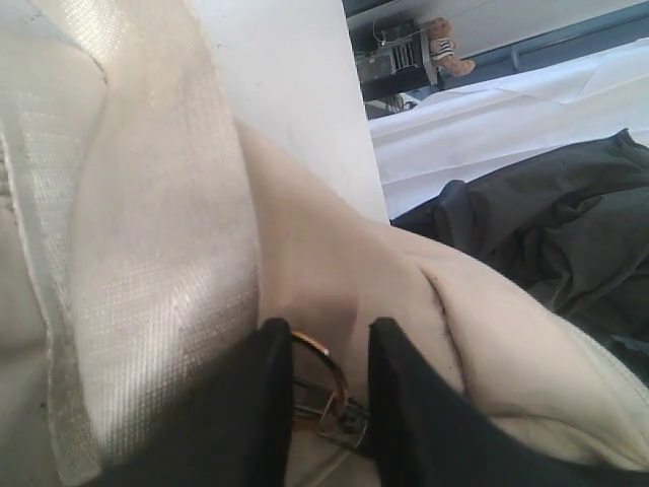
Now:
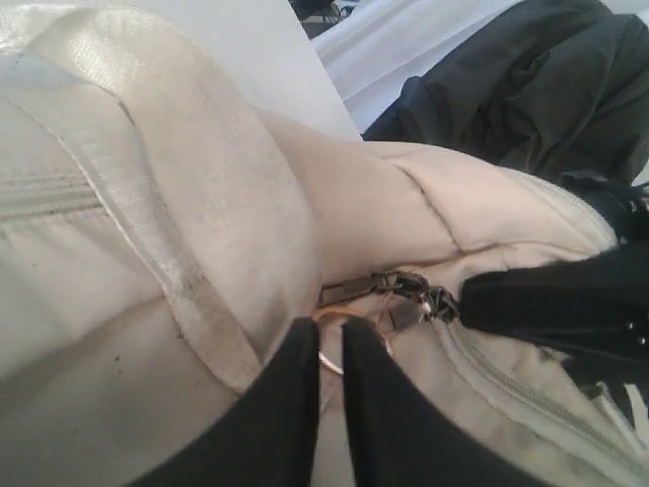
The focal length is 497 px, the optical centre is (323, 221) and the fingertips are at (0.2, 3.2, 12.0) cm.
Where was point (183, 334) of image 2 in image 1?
[45, 402]
